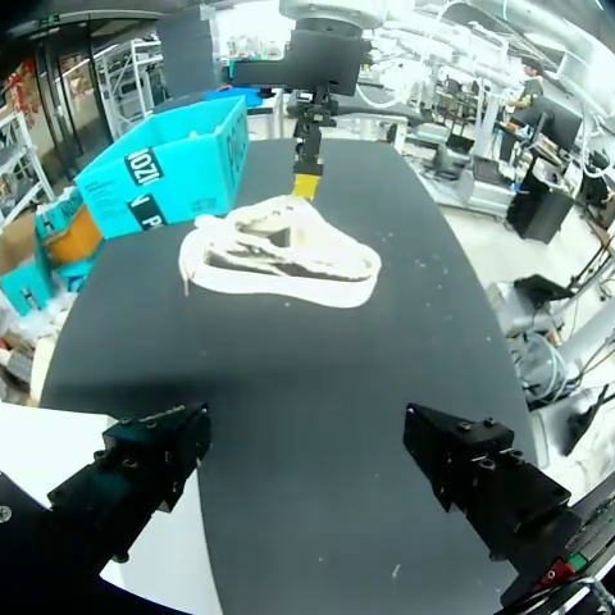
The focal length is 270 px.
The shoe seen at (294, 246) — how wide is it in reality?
12.3cm
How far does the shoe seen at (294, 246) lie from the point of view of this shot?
32.7cm
